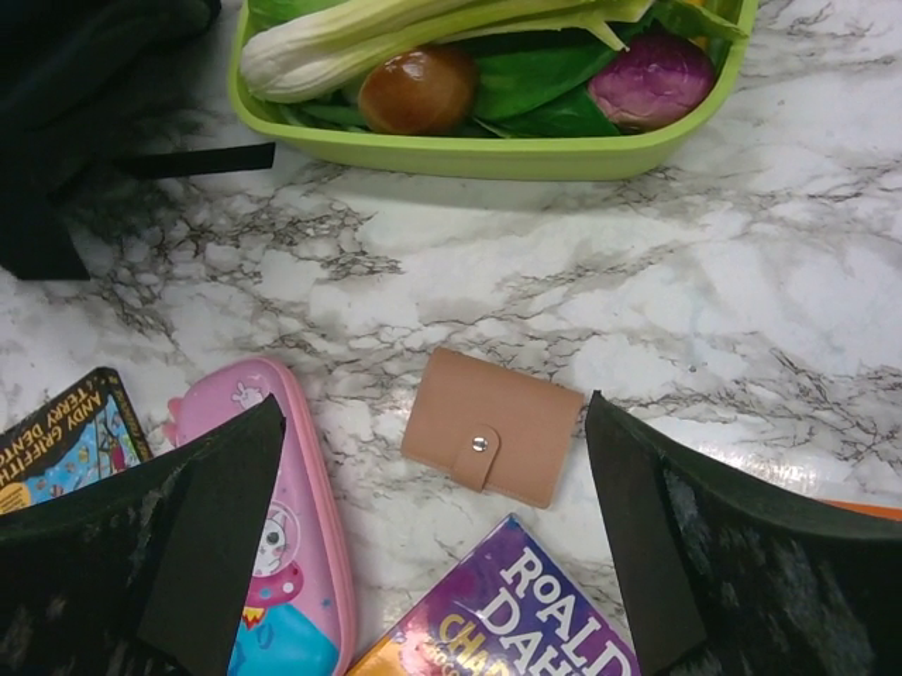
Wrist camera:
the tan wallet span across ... 10.5 centimetres
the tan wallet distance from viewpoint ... 35.2 centimetres
